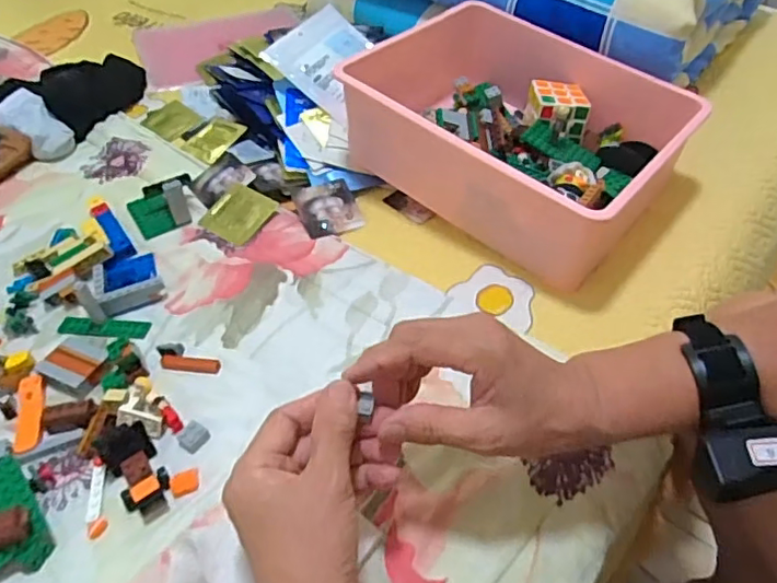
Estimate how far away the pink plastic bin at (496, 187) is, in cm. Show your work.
Edge pixels: (353, 57), (629, 231)
Physical size ≈ 34.0 cm
Apparent size = sqrt((629 - 353)^2 + (231 - 57)^2) = 326 px
Focal length ≈ 640 px
Distance from the camera = focal length * physical size / apparent size = 640 * 34.0 / 326 = 66.7 cm
